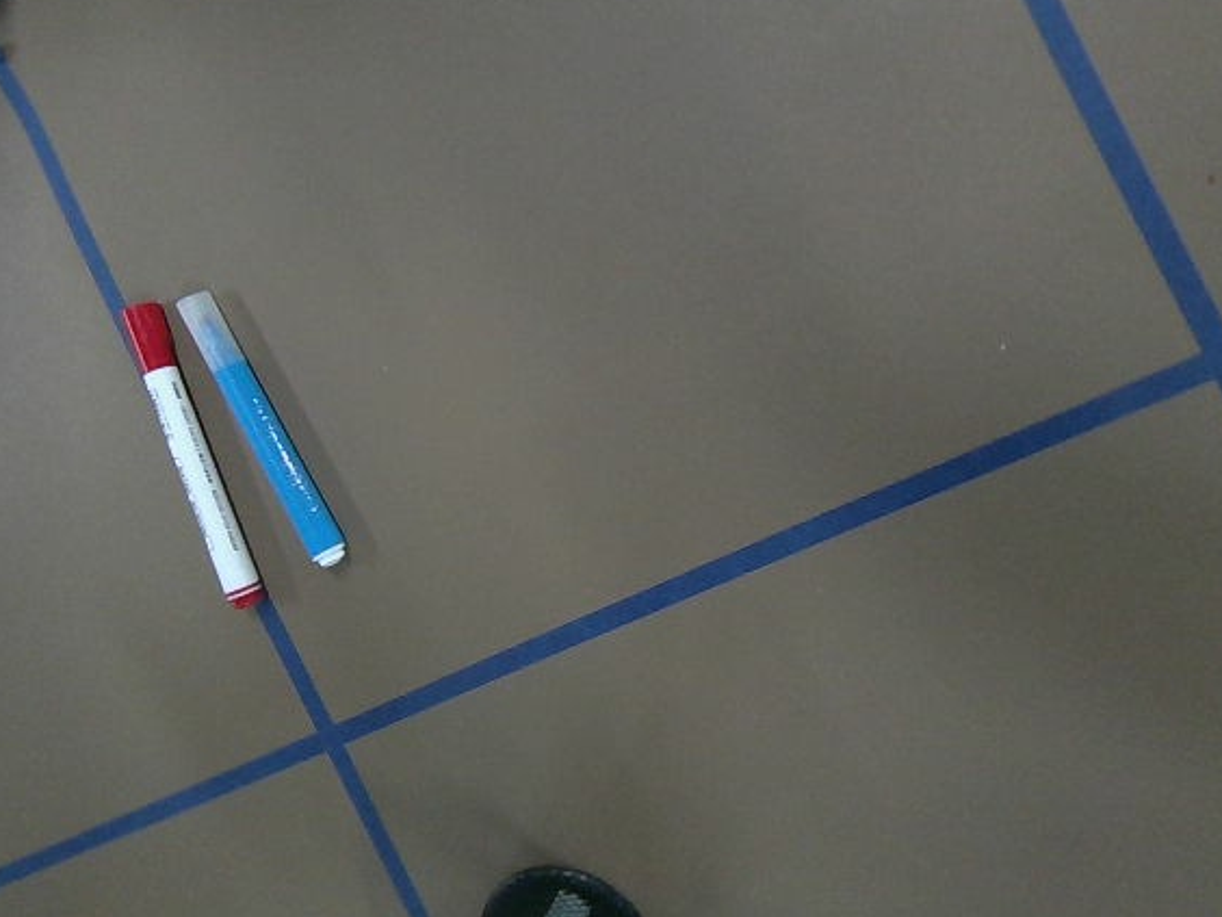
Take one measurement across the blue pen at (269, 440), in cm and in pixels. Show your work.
Actual size ~ 13.0 cm
Opposite edges: (190, 294), (335, 561)
Apparent size = sqrt((335 - 190)**2 + (561 - 294)**2) = 304 px
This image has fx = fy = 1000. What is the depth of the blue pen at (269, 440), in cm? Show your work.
Distance from the camera = focal length * actual size / apparent size = 1000 * 13.0 / 304 = 42.8 cm
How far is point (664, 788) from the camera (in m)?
0.398
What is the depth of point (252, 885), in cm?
46.4
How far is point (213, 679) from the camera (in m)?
0.455
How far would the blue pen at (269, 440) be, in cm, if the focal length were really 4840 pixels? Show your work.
Distance from the camera = focal length * actual size / apparent size = 4840 * 13.0 / 304 = 207.0 cm
